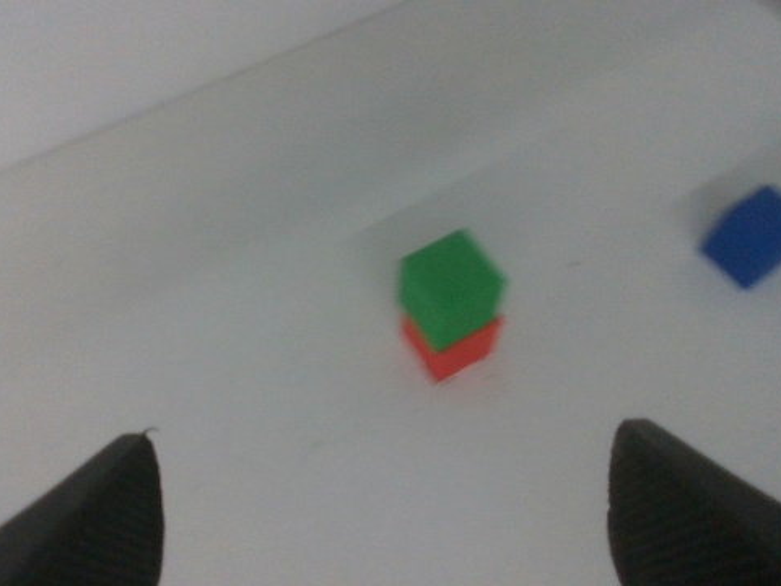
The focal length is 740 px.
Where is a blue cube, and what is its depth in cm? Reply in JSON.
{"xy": [762, 228], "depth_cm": 53.9}
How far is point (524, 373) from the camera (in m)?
0.543
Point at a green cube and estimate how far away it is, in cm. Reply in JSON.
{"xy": [451, 282], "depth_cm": 46.1}
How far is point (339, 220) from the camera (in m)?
0.627
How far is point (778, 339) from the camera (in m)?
0.556
